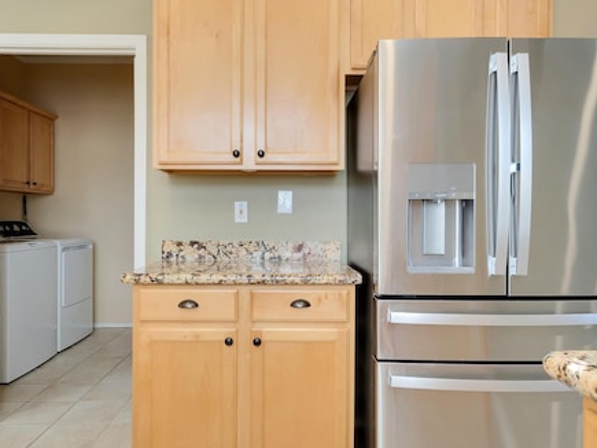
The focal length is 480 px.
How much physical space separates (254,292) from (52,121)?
12.8ft

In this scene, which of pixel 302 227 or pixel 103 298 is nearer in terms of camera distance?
pixel 302 227

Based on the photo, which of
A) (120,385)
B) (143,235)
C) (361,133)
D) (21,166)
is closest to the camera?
(361,133)

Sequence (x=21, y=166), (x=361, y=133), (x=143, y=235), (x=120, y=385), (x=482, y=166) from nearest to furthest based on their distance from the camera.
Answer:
(x=482, y=166)
(x=361, y=133)
(x=143, y=235)
(x=120, y=385)
(x=21, y=166)

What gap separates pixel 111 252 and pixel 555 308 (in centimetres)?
429

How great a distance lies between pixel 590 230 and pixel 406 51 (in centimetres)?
93

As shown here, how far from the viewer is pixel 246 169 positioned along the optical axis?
2.28 metres

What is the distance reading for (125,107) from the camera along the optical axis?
495 centimetres

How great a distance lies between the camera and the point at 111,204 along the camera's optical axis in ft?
16.2

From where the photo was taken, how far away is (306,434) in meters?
1.99

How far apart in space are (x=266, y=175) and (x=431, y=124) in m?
1.04

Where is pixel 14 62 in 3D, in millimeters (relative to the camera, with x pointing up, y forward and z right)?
(1547, 4578, -2731)

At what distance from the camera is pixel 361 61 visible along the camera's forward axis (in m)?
2.28

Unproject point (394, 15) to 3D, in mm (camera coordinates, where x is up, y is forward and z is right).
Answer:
(979, 2287, 452)

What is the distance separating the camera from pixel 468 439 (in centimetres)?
176

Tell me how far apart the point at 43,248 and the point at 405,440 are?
3.23m

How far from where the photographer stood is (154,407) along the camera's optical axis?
1978 millimetres

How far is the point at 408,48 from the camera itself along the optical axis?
1.77m

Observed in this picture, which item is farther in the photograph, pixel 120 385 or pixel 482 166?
pixel 120 385

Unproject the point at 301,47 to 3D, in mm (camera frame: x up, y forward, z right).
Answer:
(823, 2256, 12)

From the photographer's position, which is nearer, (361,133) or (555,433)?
(555,433)

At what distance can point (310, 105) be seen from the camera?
2.26 m

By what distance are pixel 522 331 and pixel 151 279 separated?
145 centimetres
